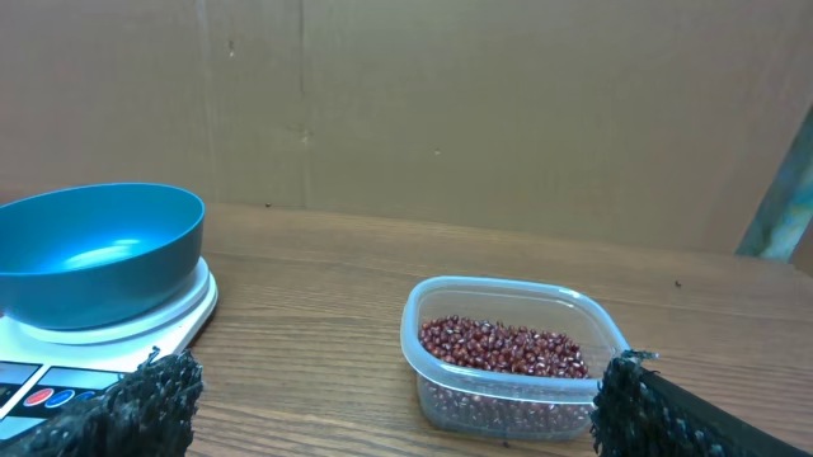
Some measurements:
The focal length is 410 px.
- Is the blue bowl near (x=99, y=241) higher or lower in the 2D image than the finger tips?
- higher
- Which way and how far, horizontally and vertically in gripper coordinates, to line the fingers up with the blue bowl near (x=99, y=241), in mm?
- left by 297 mm, down by 108 mm
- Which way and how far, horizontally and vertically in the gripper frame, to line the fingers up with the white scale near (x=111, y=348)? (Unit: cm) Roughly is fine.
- left by 22 cm, down by 14 cm
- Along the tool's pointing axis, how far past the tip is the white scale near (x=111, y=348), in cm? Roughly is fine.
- approximately 17 cm
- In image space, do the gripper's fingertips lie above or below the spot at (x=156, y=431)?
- above
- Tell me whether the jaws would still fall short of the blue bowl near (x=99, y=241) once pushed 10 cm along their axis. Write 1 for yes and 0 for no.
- 1
